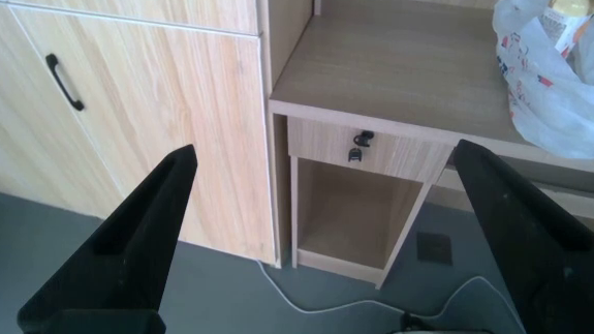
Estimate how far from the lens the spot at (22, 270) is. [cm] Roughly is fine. Roughly 98 centimeters from the viewpoint.
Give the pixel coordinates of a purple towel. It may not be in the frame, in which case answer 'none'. none
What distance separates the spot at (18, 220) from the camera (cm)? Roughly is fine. It's about 107 centimeters away.
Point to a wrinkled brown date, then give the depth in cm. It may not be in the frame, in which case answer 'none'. none
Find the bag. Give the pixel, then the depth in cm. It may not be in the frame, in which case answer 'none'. (561, 69), 44 centimeters
